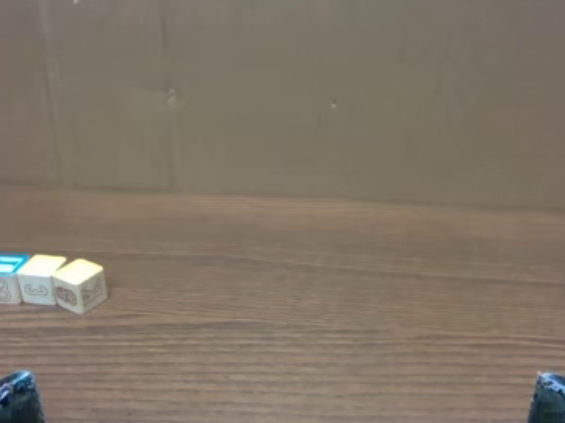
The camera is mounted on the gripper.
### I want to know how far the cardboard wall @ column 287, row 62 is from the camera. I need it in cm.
The distance from the camera to the cardboard wall @ column 287, row 62 comes out to 57.5 cm.

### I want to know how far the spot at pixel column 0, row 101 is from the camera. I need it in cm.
The distance from the camera to the spot at pixel column 0, row 101 comes out to 62.3 cm.

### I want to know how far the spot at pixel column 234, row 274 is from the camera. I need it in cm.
The distance from the camera to the spot at pixel column 234, row 274 comes out to 47.6 cm.

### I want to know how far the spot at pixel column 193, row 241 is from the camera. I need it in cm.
The distance from the camera to the spot at pixel column 193, row 241 comes out to 53.2 cm.

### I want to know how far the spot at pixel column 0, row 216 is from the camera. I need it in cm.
The distance from the camera to the spot at pixel column 0, row 216 comes out to 57.7 cm.

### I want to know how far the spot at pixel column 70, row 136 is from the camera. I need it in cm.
The distance from the camera to the spot at pixel column 70, row 136 comes out to 63.4 cm.

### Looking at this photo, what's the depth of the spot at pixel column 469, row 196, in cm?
The distance from the camera to the spot at pixel column 469, row 196 comes out to 62.7 cm.

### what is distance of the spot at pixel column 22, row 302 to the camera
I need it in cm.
Relative to the camera, the spot at pixel column 22, row 302 sits at a depth of 42.6 cm.

